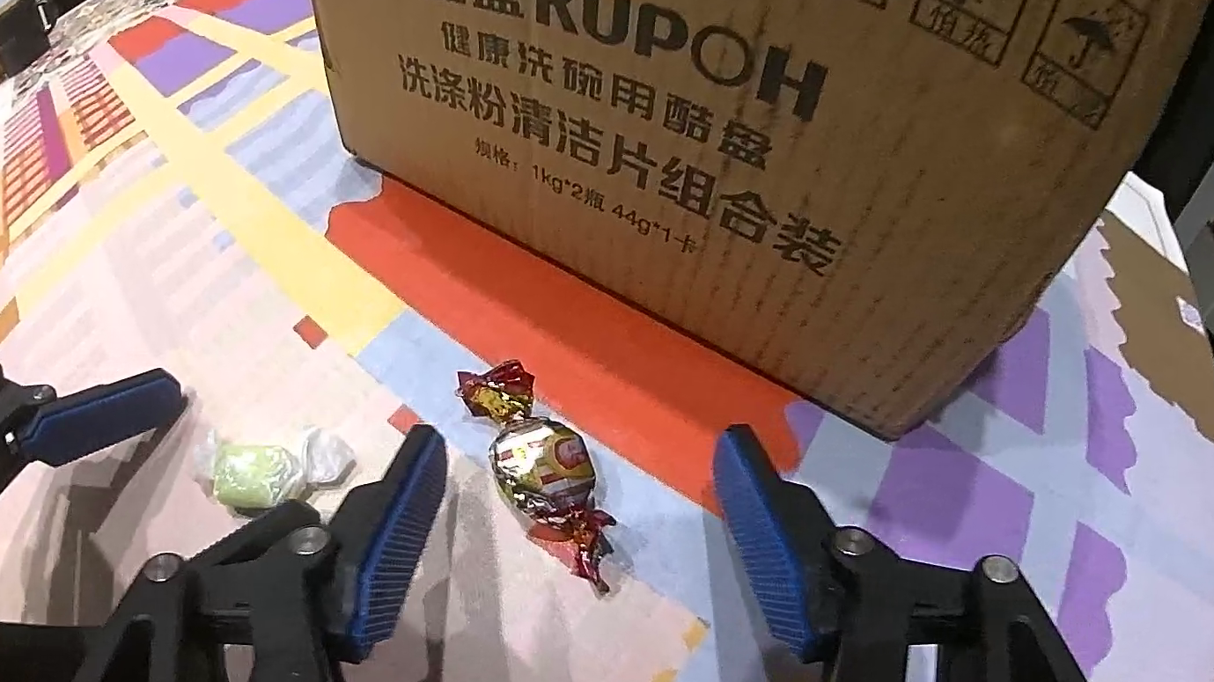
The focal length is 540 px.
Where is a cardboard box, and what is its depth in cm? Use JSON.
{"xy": [794, 41], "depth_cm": 8.5}
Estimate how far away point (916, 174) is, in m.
0.086
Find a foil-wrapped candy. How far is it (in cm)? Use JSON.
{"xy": [540, 462], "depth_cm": 12.2}
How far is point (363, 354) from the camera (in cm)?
15.7
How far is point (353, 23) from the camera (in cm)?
15.0
